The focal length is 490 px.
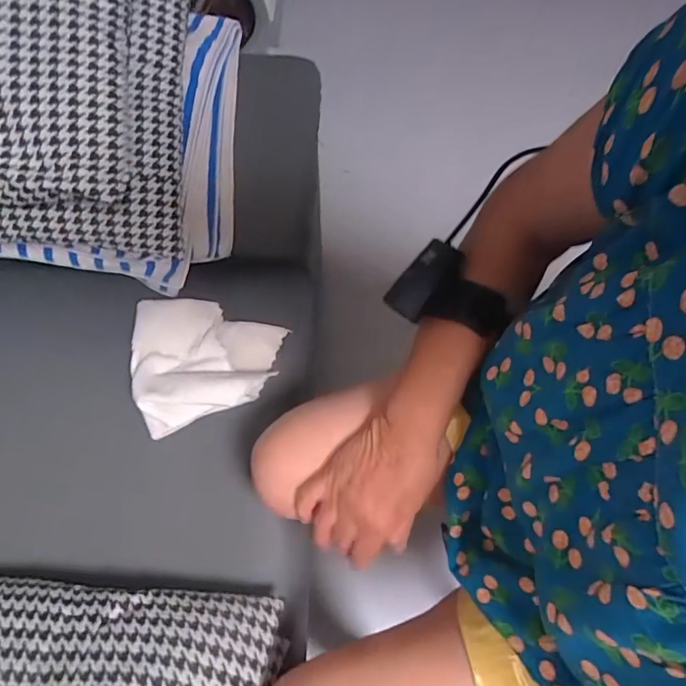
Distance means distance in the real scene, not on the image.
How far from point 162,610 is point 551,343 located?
0.406m

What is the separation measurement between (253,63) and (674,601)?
2.293 feet

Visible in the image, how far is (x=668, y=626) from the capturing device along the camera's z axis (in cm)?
23.0

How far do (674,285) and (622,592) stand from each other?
0.521ft

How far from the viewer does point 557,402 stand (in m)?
0.308

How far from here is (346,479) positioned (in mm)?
406

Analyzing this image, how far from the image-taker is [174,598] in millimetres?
454

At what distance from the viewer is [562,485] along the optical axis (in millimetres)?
315

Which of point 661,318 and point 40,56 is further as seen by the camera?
point 40,56

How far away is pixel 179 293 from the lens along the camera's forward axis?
59.5 cm

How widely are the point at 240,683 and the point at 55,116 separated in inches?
20.41

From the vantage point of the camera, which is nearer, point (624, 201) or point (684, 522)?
point (684, 522)

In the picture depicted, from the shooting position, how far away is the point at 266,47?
1.102 meters

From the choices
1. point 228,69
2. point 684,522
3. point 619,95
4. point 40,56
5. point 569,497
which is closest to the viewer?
point 684,522

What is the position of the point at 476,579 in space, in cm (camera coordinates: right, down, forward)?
(11.0, 19.4, 40.1)

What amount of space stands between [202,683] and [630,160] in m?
0.480

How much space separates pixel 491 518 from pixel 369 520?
0.102 m

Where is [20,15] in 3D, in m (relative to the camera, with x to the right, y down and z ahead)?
(-0.289, -0.293, 0.436)

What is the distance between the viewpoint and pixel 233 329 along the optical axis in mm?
580

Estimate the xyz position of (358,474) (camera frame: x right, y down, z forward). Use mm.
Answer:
(13, 107, 397)

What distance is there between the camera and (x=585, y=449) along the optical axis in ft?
0.936

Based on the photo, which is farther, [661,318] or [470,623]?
[470,623]

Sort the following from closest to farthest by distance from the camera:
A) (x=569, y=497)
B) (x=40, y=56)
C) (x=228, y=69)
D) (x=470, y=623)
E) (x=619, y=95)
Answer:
1. (x=619, y=95)
2. (x=569, y=497)
3. (x=470, y=623)
4. (x=40, y=56)
5. (x=228, y=69)
